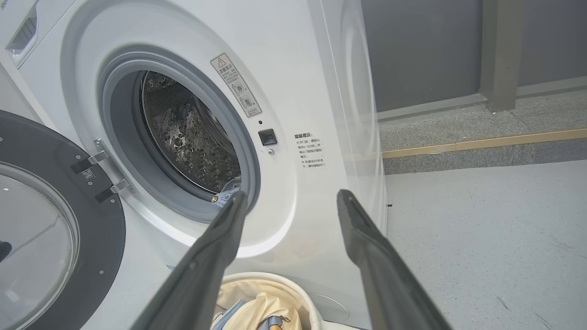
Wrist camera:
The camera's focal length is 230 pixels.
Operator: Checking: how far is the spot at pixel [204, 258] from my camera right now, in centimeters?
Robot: 7.1 centimeters
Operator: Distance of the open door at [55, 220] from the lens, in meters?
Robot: 0.401 meters
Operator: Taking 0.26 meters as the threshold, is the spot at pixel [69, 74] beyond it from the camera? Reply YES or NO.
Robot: YES
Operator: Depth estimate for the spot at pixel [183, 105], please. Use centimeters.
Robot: 69.3 centimeters
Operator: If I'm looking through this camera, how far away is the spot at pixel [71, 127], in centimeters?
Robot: 44.7 centimeters
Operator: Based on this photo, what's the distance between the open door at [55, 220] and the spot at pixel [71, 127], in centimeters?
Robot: 18.6 centimeters
